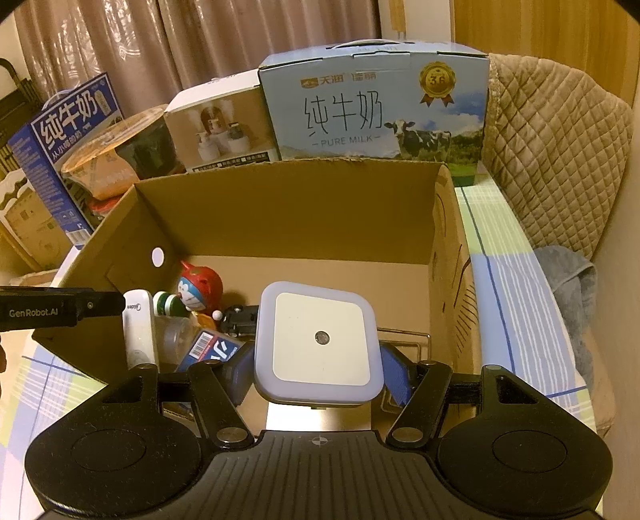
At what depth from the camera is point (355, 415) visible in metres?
0.225

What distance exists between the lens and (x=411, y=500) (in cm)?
3.8

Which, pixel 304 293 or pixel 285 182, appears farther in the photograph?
pixel 285 182

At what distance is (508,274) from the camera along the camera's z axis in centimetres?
28.8

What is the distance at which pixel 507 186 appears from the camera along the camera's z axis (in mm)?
441

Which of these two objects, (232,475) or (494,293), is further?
(494,293)

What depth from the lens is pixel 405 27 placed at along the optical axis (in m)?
0.545

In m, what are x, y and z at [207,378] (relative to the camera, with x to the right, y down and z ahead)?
(-0.034, 0.030, 0.082)

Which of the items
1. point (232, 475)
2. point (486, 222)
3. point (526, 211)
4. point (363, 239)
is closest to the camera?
point (232, 475)

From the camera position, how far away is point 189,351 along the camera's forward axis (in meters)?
0.255

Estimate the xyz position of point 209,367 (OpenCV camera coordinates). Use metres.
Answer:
(-0.036, 0.030, 0.091)

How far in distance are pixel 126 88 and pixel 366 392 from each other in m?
1.643

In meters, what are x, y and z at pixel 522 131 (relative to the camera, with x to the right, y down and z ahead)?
(0.344, -0.248, 0.378)

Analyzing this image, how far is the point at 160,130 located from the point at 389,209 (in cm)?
30.5

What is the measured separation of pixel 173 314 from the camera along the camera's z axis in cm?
29.4

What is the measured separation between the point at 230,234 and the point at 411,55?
0.954 feet

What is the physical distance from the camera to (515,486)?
1.40 inches

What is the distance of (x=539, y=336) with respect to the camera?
0.776ft

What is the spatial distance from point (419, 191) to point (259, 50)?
47.12 inches

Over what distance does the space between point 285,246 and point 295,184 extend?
0.289ft

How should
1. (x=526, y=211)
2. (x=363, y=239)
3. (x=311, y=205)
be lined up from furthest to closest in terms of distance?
(x=526, y=211) → (x=363, y=239) → (x=311, y=205)

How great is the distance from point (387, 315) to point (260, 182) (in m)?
0.174

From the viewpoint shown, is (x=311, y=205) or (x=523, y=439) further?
(x=311, y=205)
